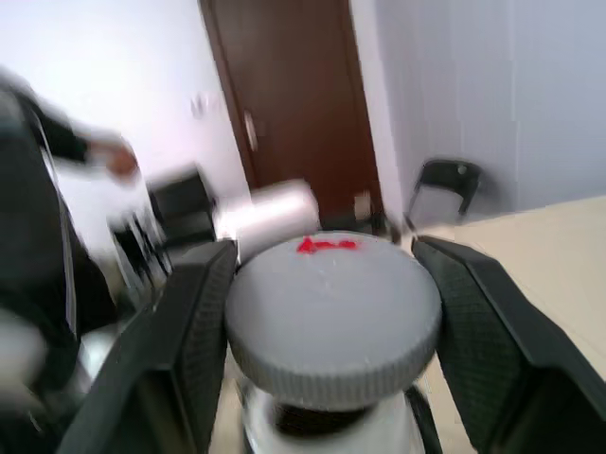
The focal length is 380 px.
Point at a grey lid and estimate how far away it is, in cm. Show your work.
Location: (333, 328)
Edges: (226, 321), (438, 321)
Apparent size = 438 - 226 = 212 px
Physical size ≈ 4.5 cm
Distance from the camera = focal length * physical size / apparent size = 380 * 4.5 / 212 = 8.1 cm
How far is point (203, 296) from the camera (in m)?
0.071
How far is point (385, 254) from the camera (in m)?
0.097
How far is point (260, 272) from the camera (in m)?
0.095
